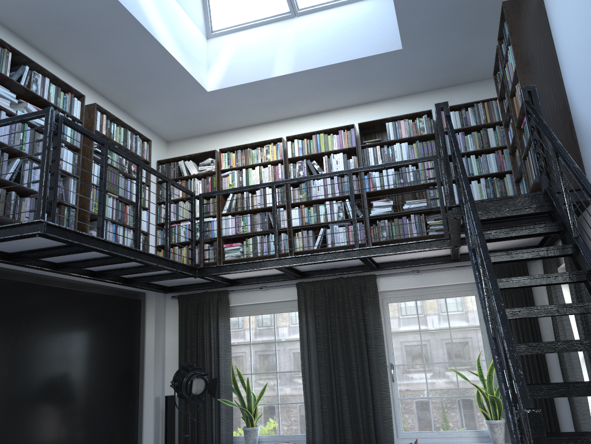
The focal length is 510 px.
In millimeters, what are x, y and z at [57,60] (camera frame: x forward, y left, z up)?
(5128, 2387, 1406)

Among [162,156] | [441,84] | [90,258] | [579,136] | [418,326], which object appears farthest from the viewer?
[162,156]

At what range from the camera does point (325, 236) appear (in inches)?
233

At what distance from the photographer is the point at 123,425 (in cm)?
554

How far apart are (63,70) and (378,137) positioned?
11.7ft

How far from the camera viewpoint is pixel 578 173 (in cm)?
268

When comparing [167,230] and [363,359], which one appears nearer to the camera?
[167,230]

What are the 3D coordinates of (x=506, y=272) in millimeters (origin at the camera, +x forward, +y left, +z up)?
(5327, -2197, -734)

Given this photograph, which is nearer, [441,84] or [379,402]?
[379,402]

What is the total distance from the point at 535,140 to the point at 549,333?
8.08ft

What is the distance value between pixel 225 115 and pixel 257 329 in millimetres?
2680

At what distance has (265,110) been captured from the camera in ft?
21.0

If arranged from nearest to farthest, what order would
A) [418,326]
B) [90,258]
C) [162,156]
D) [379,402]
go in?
[90,258]
[379,402]
[418,326]
[162,156]

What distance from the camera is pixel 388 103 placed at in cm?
632

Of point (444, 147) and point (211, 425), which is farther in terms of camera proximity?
point (211, 425)

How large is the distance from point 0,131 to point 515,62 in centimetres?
403

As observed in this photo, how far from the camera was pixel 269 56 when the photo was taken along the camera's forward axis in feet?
18.9

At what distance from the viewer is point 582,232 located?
12.8 ft

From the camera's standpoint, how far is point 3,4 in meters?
4.31

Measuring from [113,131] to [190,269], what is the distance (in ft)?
5.59

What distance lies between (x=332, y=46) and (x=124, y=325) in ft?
12.8

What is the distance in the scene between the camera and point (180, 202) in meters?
6.52

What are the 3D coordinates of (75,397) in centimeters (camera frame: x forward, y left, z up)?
(492, 211, -188)
